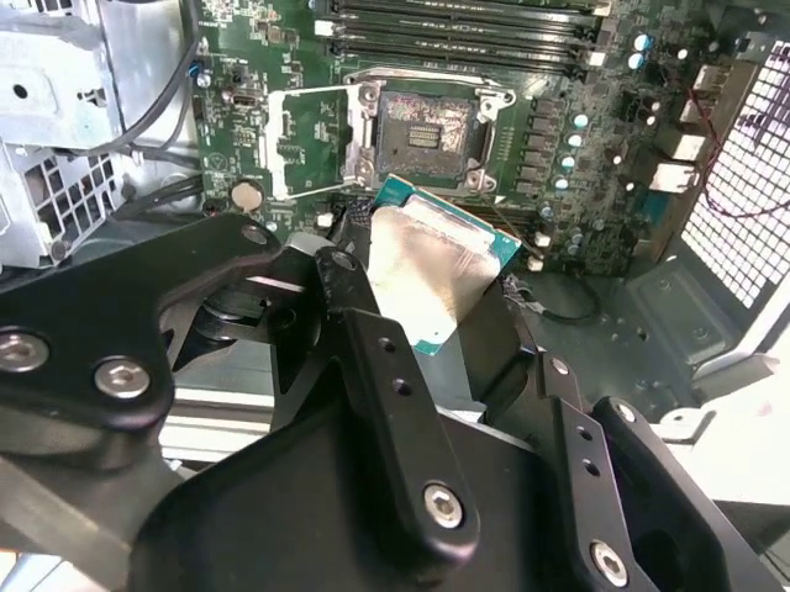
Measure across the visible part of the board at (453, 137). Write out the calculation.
Real size ≈ 28.3 cm
Edge pixels: (200, 137), (653, 137)
Apparent size = 653 − 200 = 453 px
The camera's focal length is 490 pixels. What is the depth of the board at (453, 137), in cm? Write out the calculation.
Distance = focal length × real size ÷ apparent size = 490 × 28.3 ÷ 453 = 30.6 cm
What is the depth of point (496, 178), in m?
0.321
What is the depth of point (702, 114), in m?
0.264
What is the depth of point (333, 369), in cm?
8.9
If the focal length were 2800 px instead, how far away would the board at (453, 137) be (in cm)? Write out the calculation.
Distance = focal length × real size ÷ apparent size = 2800 × 28.3 ÷ 453 = 174.9 cm
